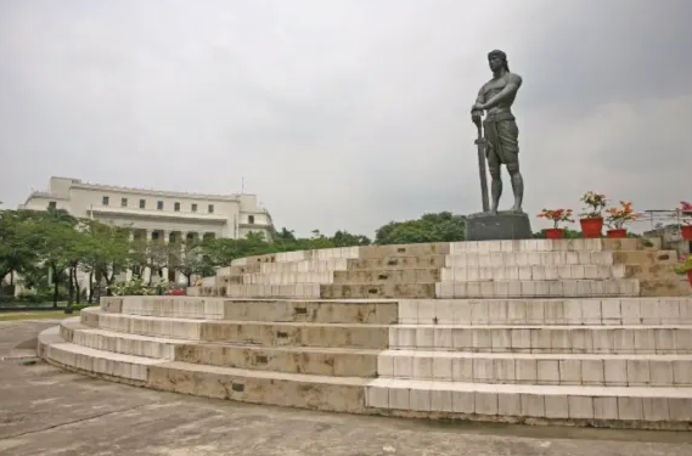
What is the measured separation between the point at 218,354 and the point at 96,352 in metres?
3.07

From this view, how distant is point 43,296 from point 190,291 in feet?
152

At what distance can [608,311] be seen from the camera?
19.7 ft

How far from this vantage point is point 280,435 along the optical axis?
448 centimetres

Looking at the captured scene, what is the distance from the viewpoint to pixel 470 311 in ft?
21.0

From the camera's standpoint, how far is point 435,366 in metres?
5.53

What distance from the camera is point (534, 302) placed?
6239 mm

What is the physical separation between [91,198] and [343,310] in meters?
75.3

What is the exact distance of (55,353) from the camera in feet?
28.5

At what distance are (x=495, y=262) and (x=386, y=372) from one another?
14.0 feet

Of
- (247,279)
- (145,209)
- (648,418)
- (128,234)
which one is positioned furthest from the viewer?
(145,209)

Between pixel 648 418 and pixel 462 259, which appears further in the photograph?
pixel 462 259

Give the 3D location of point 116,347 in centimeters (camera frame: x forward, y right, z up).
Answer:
(806, -399, -207)

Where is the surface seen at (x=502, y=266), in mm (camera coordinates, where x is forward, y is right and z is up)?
(8499, 2925, -726)

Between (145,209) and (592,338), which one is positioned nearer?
(592,338)

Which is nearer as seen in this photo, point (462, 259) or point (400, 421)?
point (400, 421)

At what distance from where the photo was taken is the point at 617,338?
5.50 metres

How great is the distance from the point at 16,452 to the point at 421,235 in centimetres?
4692

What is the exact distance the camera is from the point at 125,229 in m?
51.2

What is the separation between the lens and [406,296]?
26.1 feet

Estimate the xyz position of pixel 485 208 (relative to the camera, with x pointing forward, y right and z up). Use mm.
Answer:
(12025, 3693, 512)

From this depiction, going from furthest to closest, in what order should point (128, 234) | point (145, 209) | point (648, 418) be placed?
point (145, 209) → point (128, 234) → point (648, 418)

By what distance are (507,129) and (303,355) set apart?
828 centimetres
